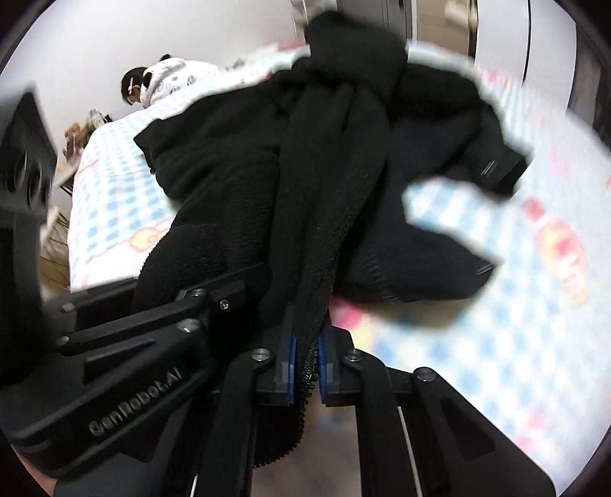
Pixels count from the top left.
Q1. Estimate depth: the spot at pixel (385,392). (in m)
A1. 0.060 m

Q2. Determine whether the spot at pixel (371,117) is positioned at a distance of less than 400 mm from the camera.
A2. yes

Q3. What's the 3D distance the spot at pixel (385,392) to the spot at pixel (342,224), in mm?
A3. 98 mm

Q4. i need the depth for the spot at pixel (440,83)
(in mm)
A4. 176 mm

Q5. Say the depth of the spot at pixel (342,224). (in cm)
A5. 13.7 cm

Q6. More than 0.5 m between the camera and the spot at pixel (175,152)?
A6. no

